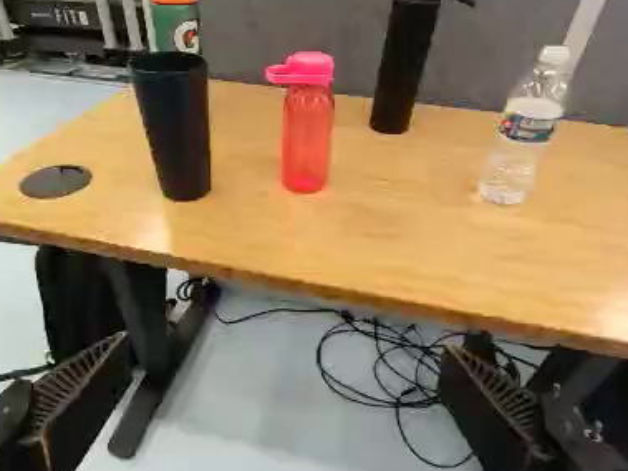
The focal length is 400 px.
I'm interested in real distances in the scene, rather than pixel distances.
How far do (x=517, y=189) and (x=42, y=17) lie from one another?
3.423 m

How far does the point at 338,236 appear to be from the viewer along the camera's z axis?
49.6 cm

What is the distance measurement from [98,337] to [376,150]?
83.7 centimetres

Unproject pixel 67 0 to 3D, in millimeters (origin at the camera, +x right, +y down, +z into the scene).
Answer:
(-1672, -1586, 2646)

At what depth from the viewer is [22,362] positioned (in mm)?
1067

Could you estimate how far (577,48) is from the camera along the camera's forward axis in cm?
80.3

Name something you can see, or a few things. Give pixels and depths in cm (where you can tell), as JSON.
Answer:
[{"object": "slim black cylindrical flask", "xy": [405, 58], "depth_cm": 67.4}, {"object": "black tumbler", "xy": [174, 128], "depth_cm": 46.0}, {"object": "green squeeze bottle", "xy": [174, 24], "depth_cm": 63.4}, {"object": "smooth wood-grained desk", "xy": [401, 236], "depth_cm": 50.6}, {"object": "clear plastic water bottle", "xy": [526, 131]}, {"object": "translucent pinkish-red bottle", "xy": [307, 140], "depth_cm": 51.4}]

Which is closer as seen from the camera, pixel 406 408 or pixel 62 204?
pixel 62 204

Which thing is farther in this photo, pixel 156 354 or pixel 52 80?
pixel 52 80

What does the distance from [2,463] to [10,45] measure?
12.749ft

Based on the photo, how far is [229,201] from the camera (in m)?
0.540

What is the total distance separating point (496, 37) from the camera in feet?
2.683

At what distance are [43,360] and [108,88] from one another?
2.339 m

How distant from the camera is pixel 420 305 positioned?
1.371 ft

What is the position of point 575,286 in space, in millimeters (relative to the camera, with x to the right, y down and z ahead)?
(289, 57, 457)

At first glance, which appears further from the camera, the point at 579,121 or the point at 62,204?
the point at 579,121

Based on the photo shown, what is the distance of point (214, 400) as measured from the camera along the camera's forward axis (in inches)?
40.38

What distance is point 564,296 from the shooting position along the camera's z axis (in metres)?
0.444
